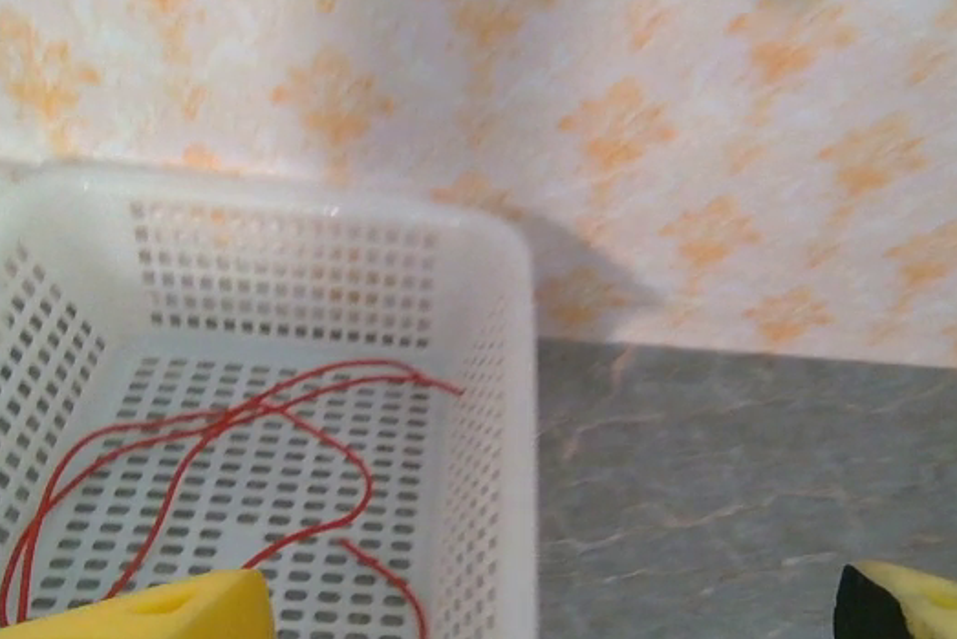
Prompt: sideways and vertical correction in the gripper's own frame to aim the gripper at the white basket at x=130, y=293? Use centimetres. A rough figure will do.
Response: You'd move 24 centimetres left and 8 centimetres down.

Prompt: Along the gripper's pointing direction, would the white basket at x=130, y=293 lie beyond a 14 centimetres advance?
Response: Yes.

